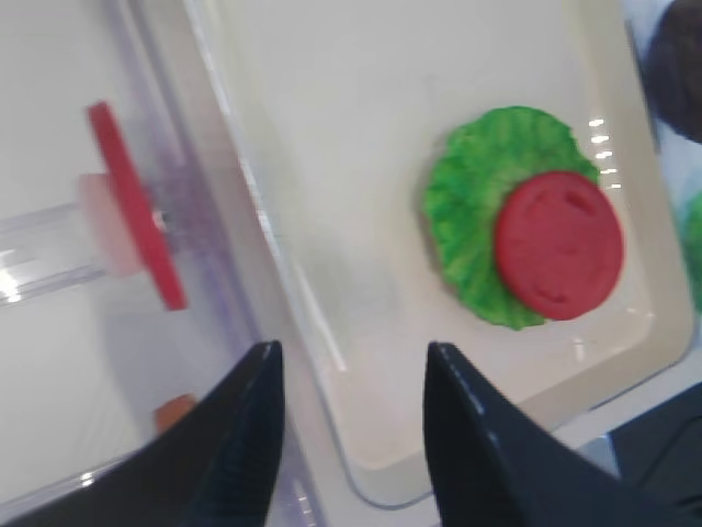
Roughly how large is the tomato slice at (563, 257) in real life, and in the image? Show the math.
Actual size ≈ 7.8 cm
Edge pixels: (526, 182), (590, 310)
Size in the image = sqrt((590 - 526)^2 + (310 - 182)^2) = 143 px
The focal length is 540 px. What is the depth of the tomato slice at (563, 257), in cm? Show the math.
Depth = focal length * actual size / size in the image = 540 * 7.8 / 143 = 29.5 cm
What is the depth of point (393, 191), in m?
0.291
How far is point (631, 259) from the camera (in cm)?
35.8
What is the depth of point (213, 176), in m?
0.257
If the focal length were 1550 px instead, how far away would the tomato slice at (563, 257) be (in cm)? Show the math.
Depth = focal length * actual size / size in the image = 1550 * 7.8 / 143 = 84.5 cm
